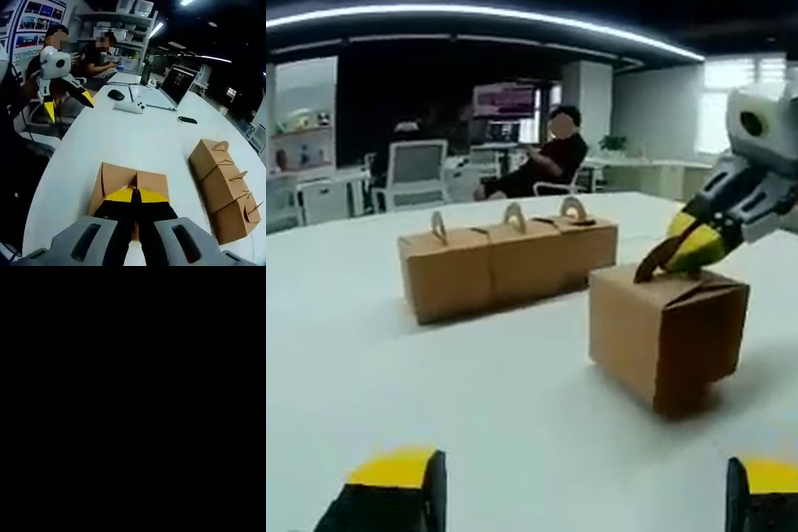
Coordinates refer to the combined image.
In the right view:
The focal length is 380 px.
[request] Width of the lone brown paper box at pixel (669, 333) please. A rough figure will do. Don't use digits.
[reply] one hundred twenty-seven millimetres
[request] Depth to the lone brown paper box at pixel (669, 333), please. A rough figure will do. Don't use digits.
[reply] two hundred fifty millimetres
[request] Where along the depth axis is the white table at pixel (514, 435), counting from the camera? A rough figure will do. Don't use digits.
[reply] two hundred fifty-five millimetres
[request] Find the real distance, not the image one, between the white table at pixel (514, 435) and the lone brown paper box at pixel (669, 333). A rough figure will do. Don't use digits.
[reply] one hundred thirty-two millimetres
